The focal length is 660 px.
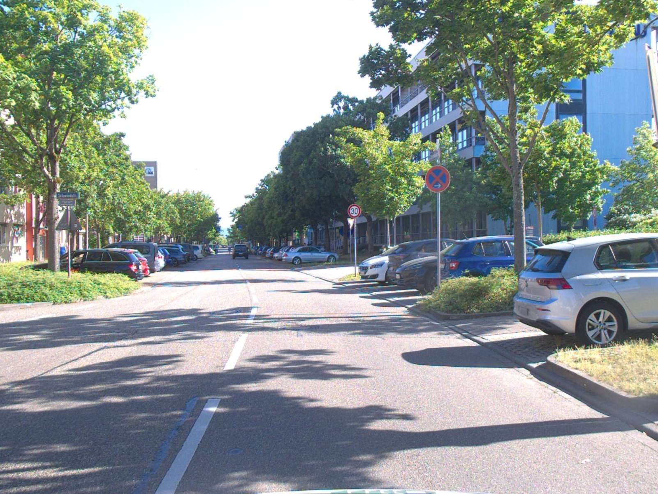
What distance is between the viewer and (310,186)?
1914 inches

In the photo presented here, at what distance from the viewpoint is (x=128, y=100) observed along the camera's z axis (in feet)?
64.4

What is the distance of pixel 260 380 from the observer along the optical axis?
7501mm

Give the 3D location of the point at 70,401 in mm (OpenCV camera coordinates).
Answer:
(-2543, 1456, 6633)

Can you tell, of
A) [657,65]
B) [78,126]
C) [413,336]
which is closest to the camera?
[657,65]

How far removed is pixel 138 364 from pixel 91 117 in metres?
16.1

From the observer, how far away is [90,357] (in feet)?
30.7

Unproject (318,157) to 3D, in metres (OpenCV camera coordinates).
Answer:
(-0.71, -6.20, 48.19)

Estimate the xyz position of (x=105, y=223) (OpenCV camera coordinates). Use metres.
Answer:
(-22.92, -2.25, 68.72)

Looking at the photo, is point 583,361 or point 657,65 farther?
point 583,361

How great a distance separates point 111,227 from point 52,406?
186 ft

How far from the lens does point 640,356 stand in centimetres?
777

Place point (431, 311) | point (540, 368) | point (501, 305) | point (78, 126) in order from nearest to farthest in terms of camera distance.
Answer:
1. point (540, 368)
2. point (501, 305)
3. point (431, 311)
4. point (78, 126)

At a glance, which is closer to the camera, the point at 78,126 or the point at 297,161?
the point at 78,126

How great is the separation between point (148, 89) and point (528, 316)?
14.1m

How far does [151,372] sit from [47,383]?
1.14 meters

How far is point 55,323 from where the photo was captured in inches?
549

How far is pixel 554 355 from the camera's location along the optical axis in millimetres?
8254

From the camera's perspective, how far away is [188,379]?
761cm

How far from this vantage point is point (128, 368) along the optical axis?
8331 mm

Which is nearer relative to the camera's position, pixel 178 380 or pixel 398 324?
pixel 178 380

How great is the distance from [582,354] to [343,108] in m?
48.7

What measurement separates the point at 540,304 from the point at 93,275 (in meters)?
16.5
